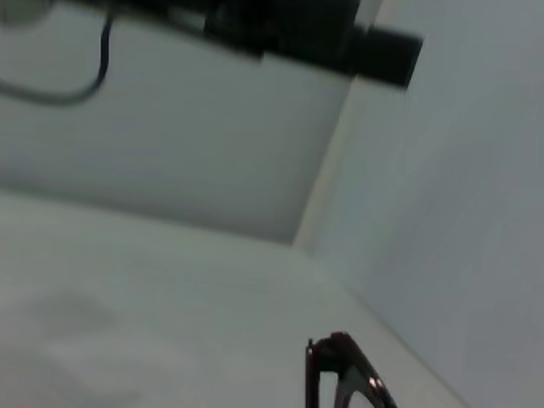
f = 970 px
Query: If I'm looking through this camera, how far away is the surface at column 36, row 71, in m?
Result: 0.725
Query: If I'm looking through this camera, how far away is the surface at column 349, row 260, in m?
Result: 0.833
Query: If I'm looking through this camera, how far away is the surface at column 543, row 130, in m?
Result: 0.661
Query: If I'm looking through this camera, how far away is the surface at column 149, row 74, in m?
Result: 0.760
